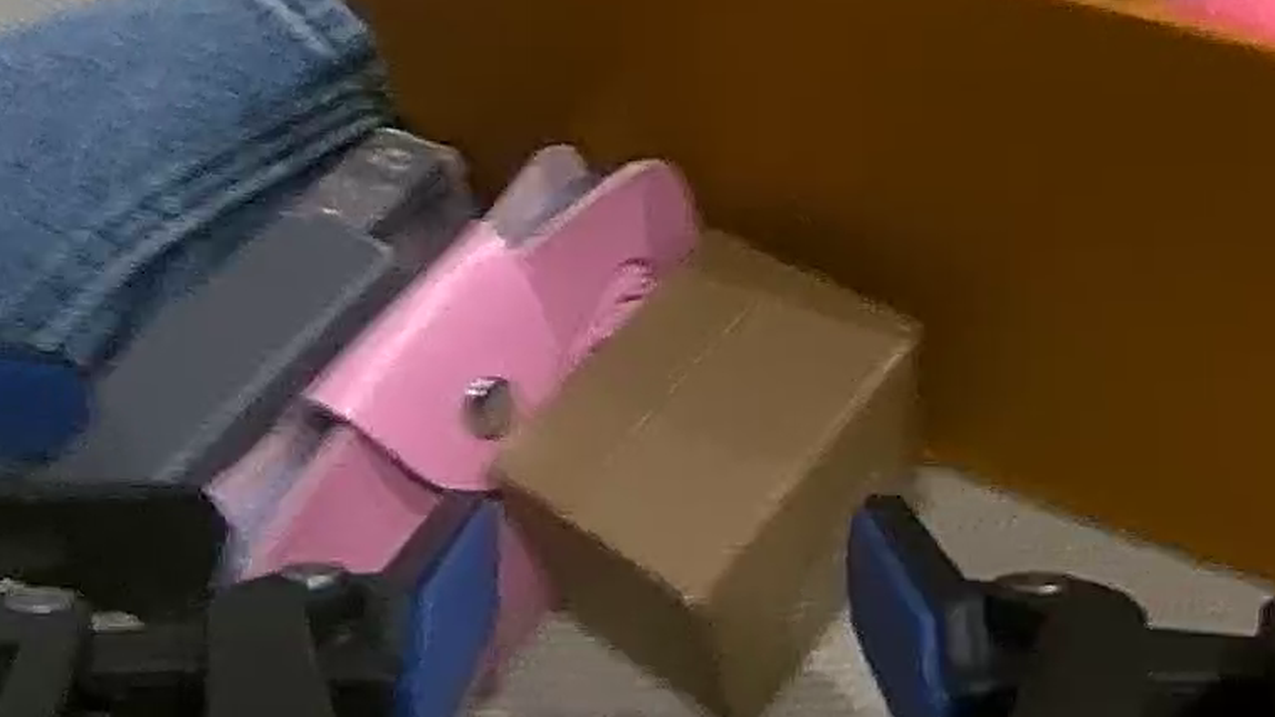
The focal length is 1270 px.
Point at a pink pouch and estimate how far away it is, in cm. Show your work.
Location: (410, 413)
Edges: (388, 307), (511, 430)
Apparent span = √((511 − 388)² + (430 − 307)²) = 174 px
Real span ≈ 2.7 cm
Distance from the camera = focal length × real span ÷ apparent span = 1270 × 2.7 ÷ 174 = 19.7 cm
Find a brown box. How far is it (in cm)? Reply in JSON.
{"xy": [691, 482], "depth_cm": 18.4}
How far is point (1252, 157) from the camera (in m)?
0.15
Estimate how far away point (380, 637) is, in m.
0.10
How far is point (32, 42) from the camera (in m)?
0.26
